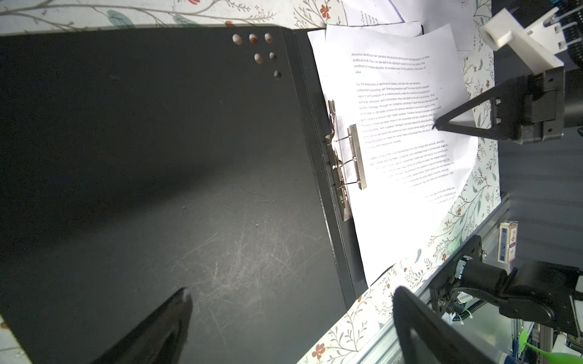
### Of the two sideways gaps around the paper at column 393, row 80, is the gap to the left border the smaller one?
no

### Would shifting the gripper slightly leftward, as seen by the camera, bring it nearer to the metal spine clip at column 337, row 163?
no

